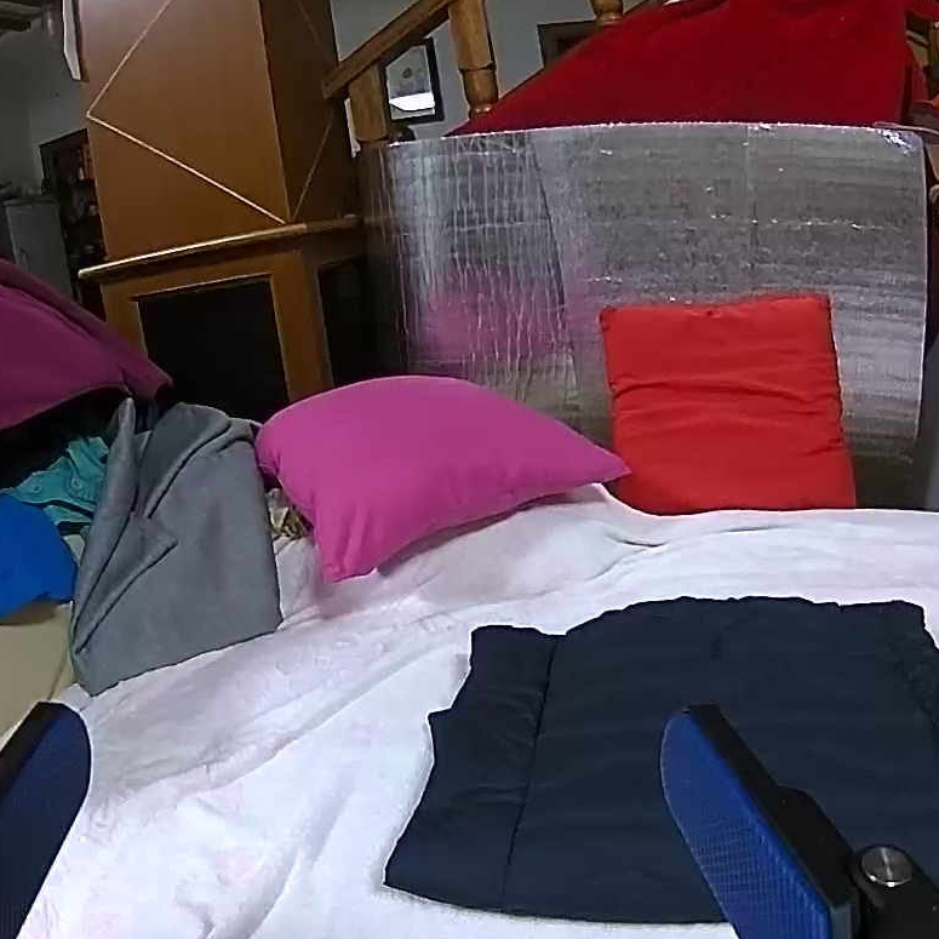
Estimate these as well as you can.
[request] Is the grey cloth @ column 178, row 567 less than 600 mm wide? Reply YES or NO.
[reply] YES
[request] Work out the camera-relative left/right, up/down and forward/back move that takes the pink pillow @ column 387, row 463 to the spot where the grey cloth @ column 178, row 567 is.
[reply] 253 mm to the left, 123 mm down and 43 mm forward
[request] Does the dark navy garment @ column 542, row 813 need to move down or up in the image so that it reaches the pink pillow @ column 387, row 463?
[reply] up
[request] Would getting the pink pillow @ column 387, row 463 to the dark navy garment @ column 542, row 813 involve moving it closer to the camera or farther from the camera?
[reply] closer
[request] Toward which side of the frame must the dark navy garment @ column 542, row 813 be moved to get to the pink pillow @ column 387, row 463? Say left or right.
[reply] left
